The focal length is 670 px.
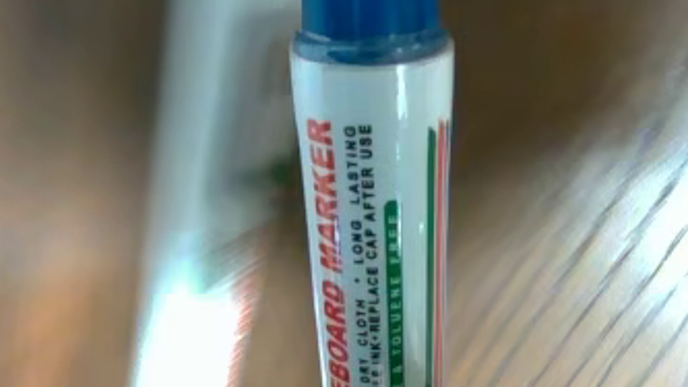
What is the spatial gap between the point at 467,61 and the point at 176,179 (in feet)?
0.187

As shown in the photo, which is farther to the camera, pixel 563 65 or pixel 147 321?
pixel 147 321

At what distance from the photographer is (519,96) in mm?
95

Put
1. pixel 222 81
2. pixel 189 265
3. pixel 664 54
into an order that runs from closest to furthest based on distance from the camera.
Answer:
1. pixel 664 54
2. pixel 222 81
3. pixel 189 265

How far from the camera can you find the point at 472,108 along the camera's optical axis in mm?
98

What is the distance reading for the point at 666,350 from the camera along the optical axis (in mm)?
106

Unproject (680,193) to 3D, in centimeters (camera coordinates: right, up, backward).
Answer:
(4.9, 0.0, -9.3)

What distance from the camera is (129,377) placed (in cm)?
15.3

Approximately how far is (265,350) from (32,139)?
0.195 ft

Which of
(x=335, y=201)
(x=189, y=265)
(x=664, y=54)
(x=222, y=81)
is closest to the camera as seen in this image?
(x=335, y=201)

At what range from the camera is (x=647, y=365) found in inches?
4.26

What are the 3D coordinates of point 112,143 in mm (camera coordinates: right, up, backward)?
(-41, 9, -123)

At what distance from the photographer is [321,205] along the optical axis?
0.214ft

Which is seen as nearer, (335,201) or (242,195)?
(335,201)

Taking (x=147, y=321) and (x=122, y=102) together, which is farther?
(x=147, y=321)

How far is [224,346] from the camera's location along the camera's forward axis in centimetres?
13.8

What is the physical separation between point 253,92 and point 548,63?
0.046 meters

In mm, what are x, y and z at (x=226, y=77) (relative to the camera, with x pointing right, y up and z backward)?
(-19, 19, -109)

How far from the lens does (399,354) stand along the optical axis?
7.1 centimetres

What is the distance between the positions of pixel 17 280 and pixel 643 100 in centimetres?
13.0

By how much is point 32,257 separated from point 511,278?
99mm

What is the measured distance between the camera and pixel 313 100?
0.200 ft
